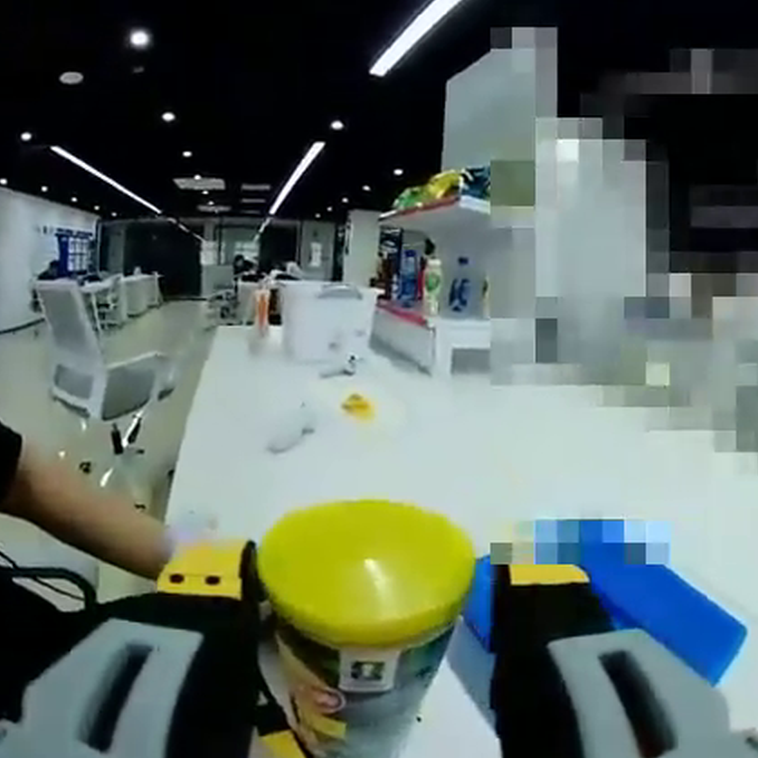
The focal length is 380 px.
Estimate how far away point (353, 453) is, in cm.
62.2
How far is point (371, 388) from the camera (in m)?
0.986
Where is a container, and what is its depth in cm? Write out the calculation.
Pixel: (326, 315)
Endpoints: (284, 322), (371, 322)
Apparent size = 371 − 284 = 87 px
Physical size ≈ 27.4 cm
Distance = focal length × physical size / apparent size = 380 × 27.4 / 87 = 119.7 cm
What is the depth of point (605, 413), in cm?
88.7
